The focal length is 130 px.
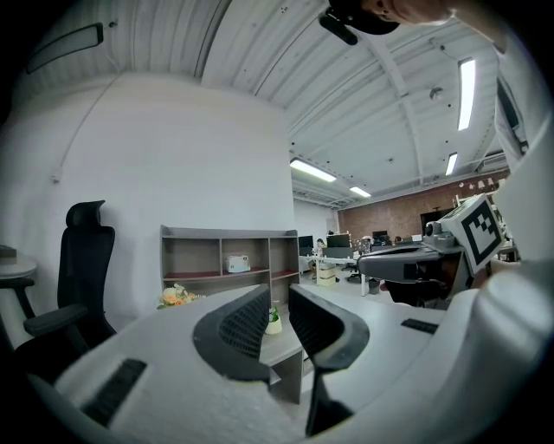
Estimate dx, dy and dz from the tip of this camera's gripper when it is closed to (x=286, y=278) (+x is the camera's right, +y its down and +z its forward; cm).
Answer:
(6.0, 41.2, 90.2)

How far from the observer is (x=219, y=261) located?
2.214 feet

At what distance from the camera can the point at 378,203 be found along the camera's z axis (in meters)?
4.266

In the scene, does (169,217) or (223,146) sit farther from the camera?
(223,146)

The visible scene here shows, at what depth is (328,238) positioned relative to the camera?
305.2 cm

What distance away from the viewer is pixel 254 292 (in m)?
0.097

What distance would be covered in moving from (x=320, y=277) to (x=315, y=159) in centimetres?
283.1

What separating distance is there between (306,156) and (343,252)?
218.2 centimetres

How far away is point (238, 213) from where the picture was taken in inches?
35.22

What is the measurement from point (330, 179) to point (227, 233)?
2.408m

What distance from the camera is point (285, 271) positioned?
38.06 inches

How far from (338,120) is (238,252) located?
216.9 cm

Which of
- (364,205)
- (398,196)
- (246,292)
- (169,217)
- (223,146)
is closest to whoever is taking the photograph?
(246,292)

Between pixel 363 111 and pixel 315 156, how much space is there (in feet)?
4.134

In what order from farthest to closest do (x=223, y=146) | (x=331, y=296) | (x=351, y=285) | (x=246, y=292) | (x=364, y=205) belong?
(x=364, y=205)
(x=351, y=285)
(x=223, y=146)
(x=246, y=292)
(x=331, y=296)

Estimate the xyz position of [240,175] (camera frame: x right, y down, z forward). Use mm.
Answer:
(-292, -350, 944)

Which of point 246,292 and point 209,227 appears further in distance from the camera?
point 209,227

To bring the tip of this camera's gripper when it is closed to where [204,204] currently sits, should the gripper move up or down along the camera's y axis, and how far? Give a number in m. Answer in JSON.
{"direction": "up", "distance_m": 0.165}

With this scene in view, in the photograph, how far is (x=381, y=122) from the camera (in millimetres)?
1417

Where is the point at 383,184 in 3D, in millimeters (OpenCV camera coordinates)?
(3489, -1236, 3570)

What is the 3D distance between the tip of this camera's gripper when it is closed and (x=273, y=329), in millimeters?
733

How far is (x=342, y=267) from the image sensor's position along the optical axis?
4.455 metres

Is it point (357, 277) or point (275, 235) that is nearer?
point (275, 235)

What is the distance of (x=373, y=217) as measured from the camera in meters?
4.394

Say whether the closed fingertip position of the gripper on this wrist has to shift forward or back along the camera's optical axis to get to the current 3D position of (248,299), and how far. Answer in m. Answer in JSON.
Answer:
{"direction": "back", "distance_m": 0.025}

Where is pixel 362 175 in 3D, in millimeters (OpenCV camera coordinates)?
(2328, -1280, 3176)

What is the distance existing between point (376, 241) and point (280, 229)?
3950mm
